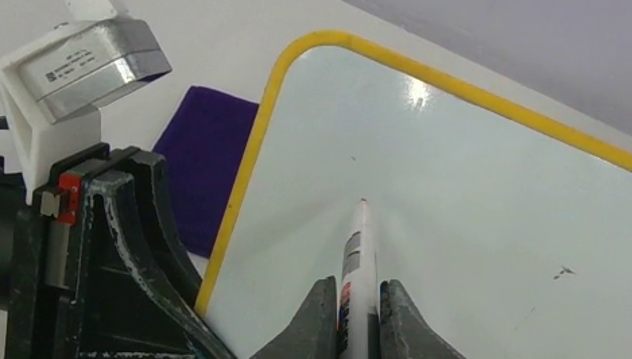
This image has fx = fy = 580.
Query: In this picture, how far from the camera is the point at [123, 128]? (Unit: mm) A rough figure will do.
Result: 517 millimetres.
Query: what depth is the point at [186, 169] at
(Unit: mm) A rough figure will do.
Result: 474 millimetres.
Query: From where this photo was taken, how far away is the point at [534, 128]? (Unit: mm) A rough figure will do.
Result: 208 millimetres.
